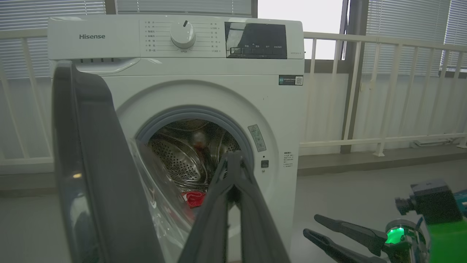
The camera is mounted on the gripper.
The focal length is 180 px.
In this image, is the knob at column 182, row 30 narrower than 0.086 metres? True or false?
True.
Measure the straight-line distance from the white railing at column 383, row 139 to the small printed label at column 287, row 79. Give it in metres.
Best guess: 1.521 metres.
